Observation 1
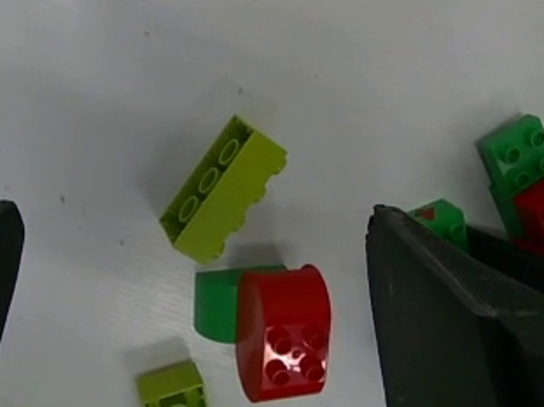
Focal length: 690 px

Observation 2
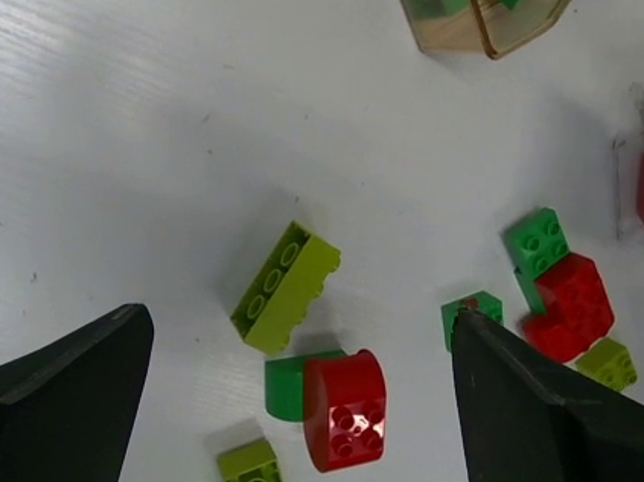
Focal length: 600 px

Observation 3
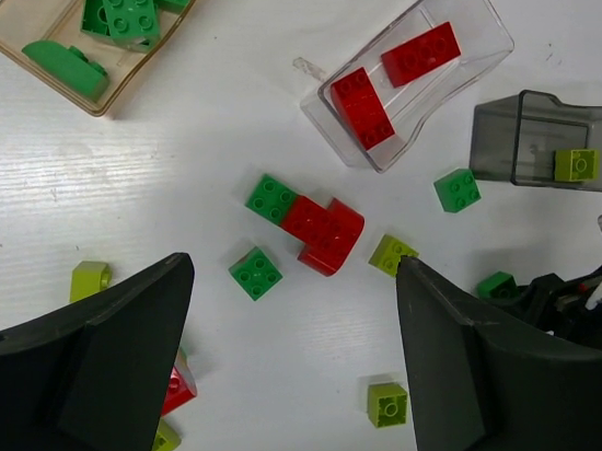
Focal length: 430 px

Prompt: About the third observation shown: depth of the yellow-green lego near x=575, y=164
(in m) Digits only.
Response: 0.427

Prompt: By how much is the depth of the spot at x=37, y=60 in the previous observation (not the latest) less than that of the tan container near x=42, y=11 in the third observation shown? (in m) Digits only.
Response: 0.050

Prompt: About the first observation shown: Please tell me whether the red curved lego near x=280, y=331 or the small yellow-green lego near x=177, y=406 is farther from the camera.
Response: small yellow-green lego

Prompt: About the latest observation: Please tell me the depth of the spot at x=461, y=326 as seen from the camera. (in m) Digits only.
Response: 0.083

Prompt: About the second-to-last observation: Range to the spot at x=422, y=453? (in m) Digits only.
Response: 0.395

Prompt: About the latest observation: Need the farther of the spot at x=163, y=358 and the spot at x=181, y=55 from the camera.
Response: spot at x=181, y=55

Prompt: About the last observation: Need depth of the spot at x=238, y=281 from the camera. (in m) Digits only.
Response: 0.353

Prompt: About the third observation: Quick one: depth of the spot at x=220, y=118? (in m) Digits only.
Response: 0.351

